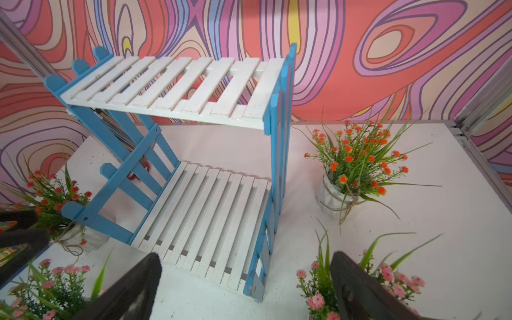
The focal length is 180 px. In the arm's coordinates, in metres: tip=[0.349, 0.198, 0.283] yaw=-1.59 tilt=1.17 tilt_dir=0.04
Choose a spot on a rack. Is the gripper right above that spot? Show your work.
Rack: pixel (208, 223)
Spot straight below the gripper: (267, 304)
Gap right in the picture ≈ -0.115 m
Gap up in the picture ≈ 0.127 m
Picture right, in the arm's axes = (cos(yaw), sin(yaw)) = (cos(-1.59), sin(-1.59)) = (-0.019, -1.000)
Picture up, in the arm's axes = (-sin(yaw), cos(yaw)) = (1.000, -0.019)
Move = gap right × picture right + gap up × picture up = -0.115 × (-0.019, -1.000) + 0.127 × (1.000, -0.019) = (0.129, 0.113) m
Goal = tip + move = (0.349, 0.198) + (0.129, 0.113) = (0.478, 0.311) m
Distance to move = √(0.129² + 0.113²) = 0.171 m
Lined up (within 0.02 m)? 0.171 ≥ 0.02, so no
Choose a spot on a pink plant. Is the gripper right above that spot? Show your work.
Pink plant: pixel (315, 301)
Spot straight below the gripper: (267, 304)
Gap right in the picture ≈ 0.052 m
Gap up in the picture ≈ -0.007 m
Picture right, in the arm's axes = (cos(yaw), sin(yaw)) = (cos(-1.59), sin(-1.59)) = (-0.019, -1.000)
Picture up, in the arm's axes = (-sin(yaw), cos(yaw)) = (1.000, -0.019)
Move = gap right × picture right + gap up × picture up = 0.052 × (-0.019, -1.000) + (-0.007) × (1.000, -0.019) = (-0.008, -0.052) m
Goal = tip + move = (0.349, 0.198) + (-0.008, -0.052) = (0.341, 0.146) m
Distance to move = √((-0.008)² + (-0.052)²) = 0.053 m
Lined up (within 0.02 m)? 0.053 ≥ 0.02, so no
